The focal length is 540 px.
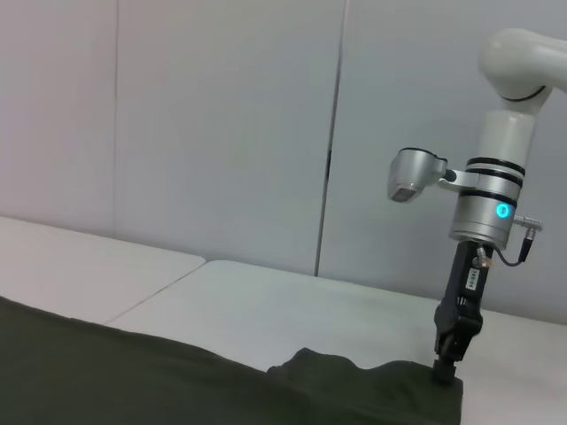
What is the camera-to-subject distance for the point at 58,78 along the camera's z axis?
95.5 cm

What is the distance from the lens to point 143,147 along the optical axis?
93.3cm

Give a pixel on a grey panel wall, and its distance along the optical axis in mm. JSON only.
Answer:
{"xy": [221, 132], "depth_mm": 885}

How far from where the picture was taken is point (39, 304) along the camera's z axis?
687 millimetres

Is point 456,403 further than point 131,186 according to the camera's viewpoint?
No

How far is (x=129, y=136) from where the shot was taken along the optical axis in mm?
937

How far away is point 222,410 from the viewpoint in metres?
0.490

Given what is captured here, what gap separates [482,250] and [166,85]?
59.0 cm

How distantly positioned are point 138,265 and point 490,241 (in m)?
0.544

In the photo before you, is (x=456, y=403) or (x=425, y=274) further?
(x=425, y=274)

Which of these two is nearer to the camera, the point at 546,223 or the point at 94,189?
the point at 546,223

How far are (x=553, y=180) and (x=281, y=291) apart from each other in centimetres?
41.3

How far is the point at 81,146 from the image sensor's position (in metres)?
0.970

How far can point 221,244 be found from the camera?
3.042 ft

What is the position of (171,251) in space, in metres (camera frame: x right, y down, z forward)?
(-0.186, 0.061, 0.945)

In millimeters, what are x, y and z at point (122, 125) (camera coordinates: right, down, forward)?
(-268, -157, 937)

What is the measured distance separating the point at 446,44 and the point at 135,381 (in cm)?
59.4

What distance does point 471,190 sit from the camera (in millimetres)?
541
